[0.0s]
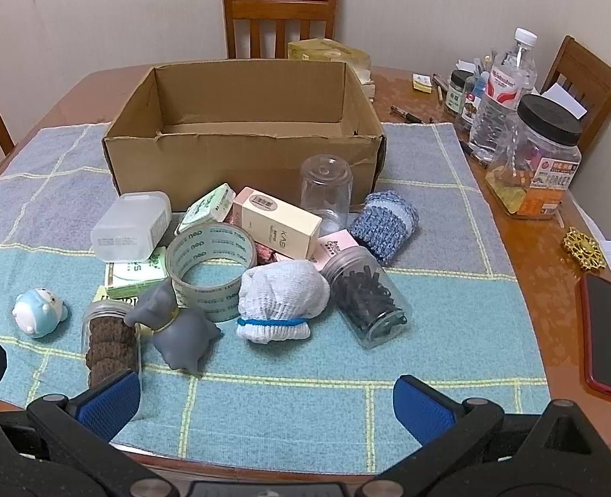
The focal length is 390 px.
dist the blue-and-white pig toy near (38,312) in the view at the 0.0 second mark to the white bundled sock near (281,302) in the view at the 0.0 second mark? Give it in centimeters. around 22.2 centimeters
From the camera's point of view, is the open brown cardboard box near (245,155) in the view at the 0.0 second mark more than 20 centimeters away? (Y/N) Y
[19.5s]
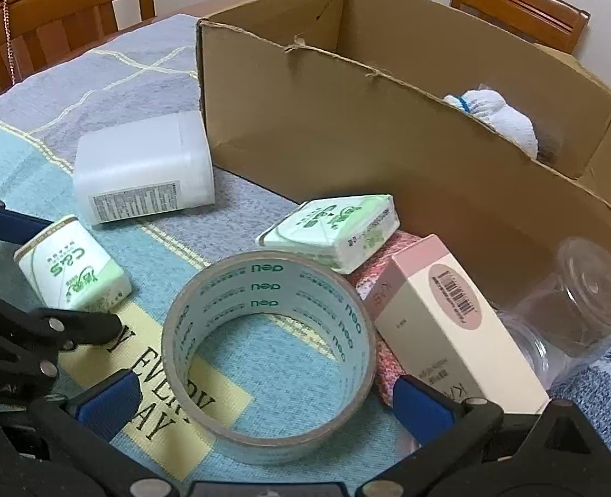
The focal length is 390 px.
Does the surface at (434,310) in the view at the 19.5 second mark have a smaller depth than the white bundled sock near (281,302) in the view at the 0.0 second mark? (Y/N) Y
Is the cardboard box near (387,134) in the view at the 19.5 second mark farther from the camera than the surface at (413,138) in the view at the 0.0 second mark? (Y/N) N
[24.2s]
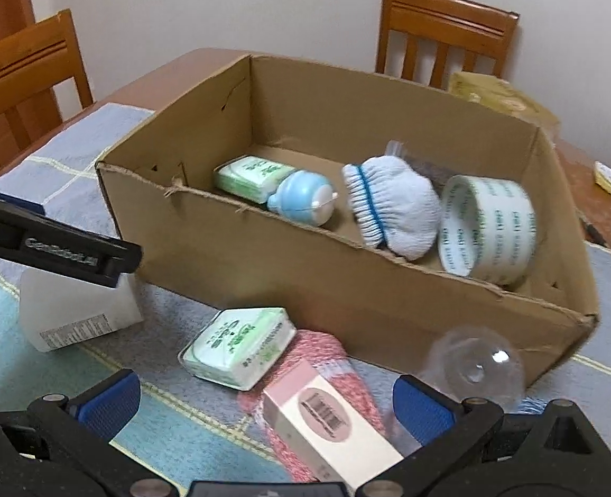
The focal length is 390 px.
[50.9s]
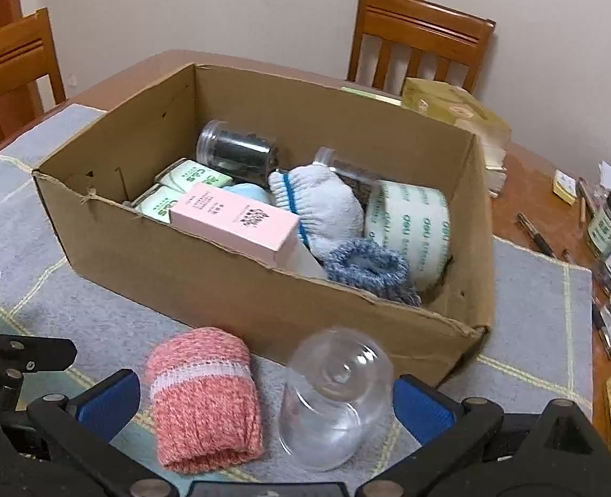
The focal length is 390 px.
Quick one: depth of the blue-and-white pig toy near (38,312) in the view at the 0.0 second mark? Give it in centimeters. around 29.3 centimeters
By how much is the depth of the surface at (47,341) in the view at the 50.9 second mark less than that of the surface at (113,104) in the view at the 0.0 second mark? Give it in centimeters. 49.0 centimeters
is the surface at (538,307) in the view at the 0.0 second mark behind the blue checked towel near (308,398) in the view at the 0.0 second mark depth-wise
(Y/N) Y
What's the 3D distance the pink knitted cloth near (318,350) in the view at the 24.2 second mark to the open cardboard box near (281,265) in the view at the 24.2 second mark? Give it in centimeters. around 5.4 centimeters
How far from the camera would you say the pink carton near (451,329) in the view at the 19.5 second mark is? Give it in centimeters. around 12.5 centimeters
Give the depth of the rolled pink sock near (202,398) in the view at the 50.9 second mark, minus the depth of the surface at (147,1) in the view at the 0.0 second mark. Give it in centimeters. -91.7 centimeters
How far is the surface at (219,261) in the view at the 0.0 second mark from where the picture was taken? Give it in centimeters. around 39.6 centimeters
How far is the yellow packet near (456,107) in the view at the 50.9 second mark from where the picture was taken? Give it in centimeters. around 42.3 centimeters
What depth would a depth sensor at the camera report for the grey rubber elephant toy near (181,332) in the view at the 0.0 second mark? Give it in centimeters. around 29.2 centimeters
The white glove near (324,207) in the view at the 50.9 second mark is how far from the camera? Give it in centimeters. around 30.4 centimeters
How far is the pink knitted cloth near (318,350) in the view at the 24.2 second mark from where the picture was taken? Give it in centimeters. around 21.6 centimeters
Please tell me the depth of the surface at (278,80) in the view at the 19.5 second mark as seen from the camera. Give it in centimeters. around 18.7 centimeters
